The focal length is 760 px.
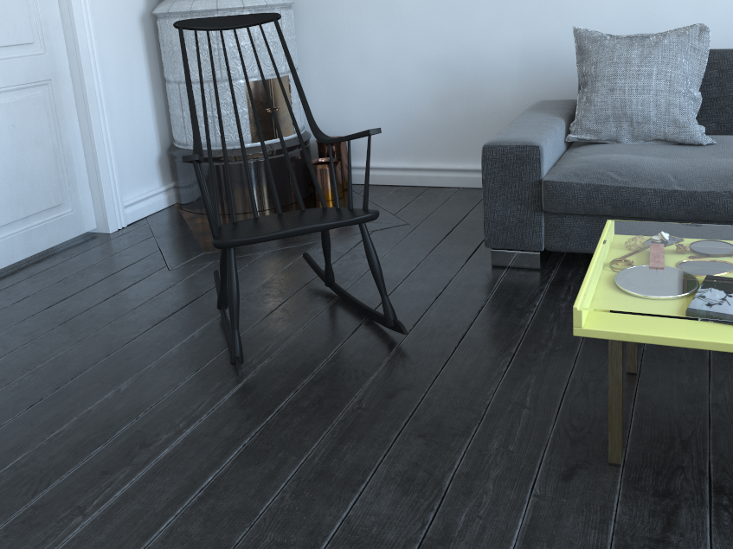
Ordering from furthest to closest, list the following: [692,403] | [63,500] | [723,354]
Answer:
[723,354] > [692,403] > [63,500]

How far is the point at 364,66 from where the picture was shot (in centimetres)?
403

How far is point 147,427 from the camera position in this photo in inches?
80.0

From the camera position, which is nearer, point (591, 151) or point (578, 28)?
point (591, 151)

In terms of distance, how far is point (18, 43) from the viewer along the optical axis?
10.5ft

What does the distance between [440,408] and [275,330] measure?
73 cm

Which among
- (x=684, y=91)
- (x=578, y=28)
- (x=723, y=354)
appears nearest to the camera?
(x=723, y=354)

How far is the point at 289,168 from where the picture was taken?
2667 mm

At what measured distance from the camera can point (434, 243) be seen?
3.23 metres

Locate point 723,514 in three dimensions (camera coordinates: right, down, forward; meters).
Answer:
(0.70, 0.47, 1.56)

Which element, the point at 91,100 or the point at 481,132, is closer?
the point at 91,100

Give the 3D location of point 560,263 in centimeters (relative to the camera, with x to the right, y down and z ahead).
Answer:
(74, -4, 290)

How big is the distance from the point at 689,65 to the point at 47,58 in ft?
9.02

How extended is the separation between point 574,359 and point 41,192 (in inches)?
97.0

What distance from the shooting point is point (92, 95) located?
11.5 feet

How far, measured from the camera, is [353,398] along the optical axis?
2091mm

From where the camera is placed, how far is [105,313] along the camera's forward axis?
9.12 ft

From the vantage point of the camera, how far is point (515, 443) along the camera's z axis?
1836mm

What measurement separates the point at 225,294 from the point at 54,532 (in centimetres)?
108

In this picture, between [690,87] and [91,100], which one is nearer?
[690,87]

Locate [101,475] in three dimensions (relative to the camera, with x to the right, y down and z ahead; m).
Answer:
(-0.62, 0.47, 1.85)

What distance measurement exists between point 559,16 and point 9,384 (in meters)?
2.81

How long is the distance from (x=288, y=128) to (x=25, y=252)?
139 cm
